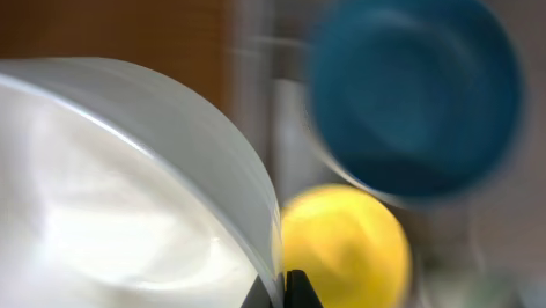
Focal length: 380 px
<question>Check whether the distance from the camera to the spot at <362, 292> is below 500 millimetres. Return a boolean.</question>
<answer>true</answer>
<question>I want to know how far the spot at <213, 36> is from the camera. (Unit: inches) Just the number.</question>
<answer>15.0</answer>
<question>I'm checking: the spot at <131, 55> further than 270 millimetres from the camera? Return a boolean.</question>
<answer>true</answer>
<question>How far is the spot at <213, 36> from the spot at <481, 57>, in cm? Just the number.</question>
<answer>25.7</answer>
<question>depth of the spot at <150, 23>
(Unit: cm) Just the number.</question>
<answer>37.6</answer>
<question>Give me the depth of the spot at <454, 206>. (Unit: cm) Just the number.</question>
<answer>38.5</answer>
